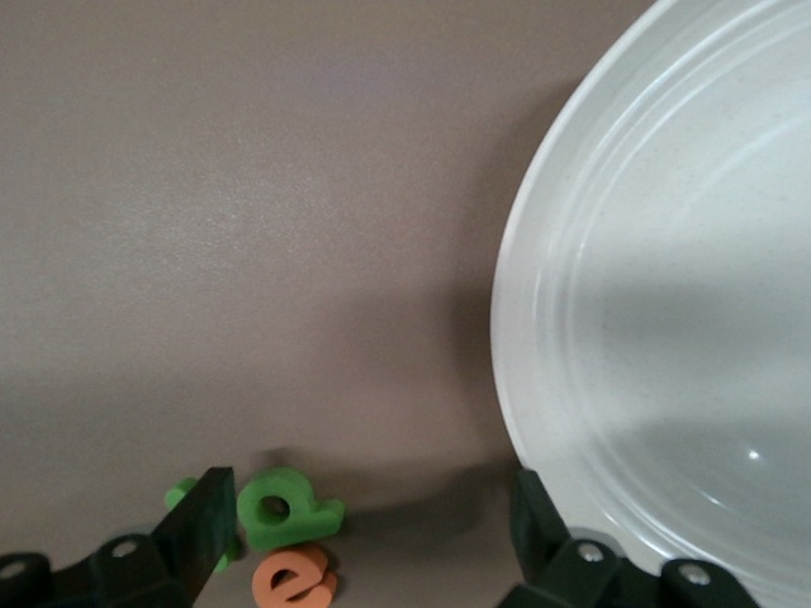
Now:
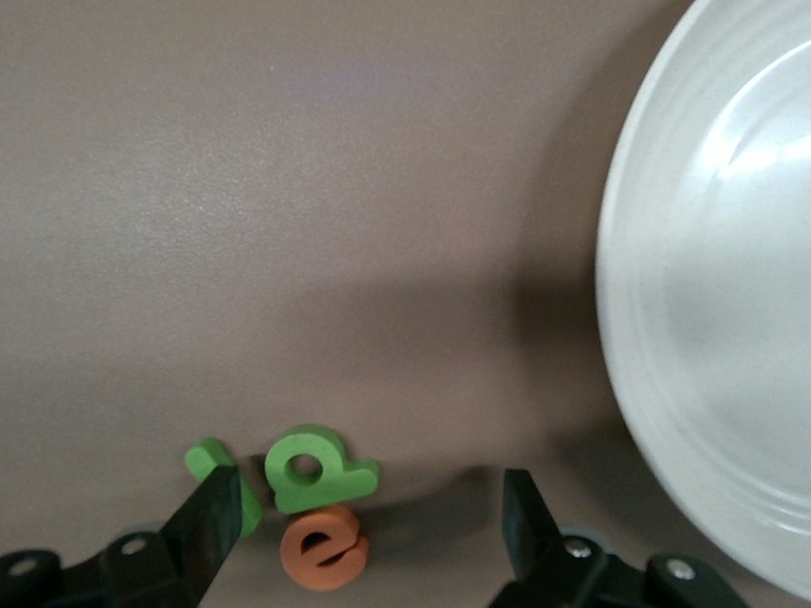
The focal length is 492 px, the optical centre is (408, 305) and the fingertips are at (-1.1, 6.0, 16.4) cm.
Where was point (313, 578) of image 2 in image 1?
out of view
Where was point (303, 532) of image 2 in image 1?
[273, 569]
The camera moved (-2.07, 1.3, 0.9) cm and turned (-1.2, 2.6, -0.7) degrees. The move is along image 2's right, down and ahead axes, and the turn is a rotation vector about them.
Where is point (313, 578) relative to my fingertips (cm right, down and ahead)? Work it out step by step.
Match in image 1: out of view, so can't triangulate
Estimated depth ≈ 15.4 cm
Right of the camera = (x - centre x) × depth / focal length = (313 - 408) × 15.4 / 492 = -3.0 cm
Down from the camera = (y - centre y) × depth / focal length = (578 - 305) × 15.4 / 492 = 8.5 cm
Offset = (right, down, depth) - fingertips = (-3.0, 8.5, 15.4) - (-1.1, 6.0, 16.4) = (-1.9, 2.5, -1.0) cm
If I closed now, would that point be between the fingertips? no
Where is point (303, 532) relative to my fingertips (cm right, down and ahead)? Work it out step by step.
Match in image 1: (273, 569)
Lens distortion: small
With the camera's turn undone = (273, 569) rotated by (1.2, -2.6, 0.7) degrees = (247, 558)
Shift in x = 247 - 303 = -56 px
Pixels from centre = 247 - 408 = -161 px
Depth = (focal length × move right - pixels from centre × move ahead) / shift = (492 × (-2.07) - (-161) × 0.9) / (-56) = (-1018.44 - (-144.9)) / (-56) = -873.54 / (-56) = 15.6 cm
Right of the camera = (x - centre x) × depth / focal length = (303 - 408) × 15.6 / 492 = -3.3 cm
Down from the camera = (y - centre y) × depth / focal length = (532 - 305) × 15.6 / 492 = 7.2 cm
Offset = (right, down, depth) - fingertips = (-3.3, 7.2, 15.6) - (-1.1, 6.0, 16.4) = (-2.2, 1.2, -0.8) cm
If I closed now, would that point be between the fingertips? maybe
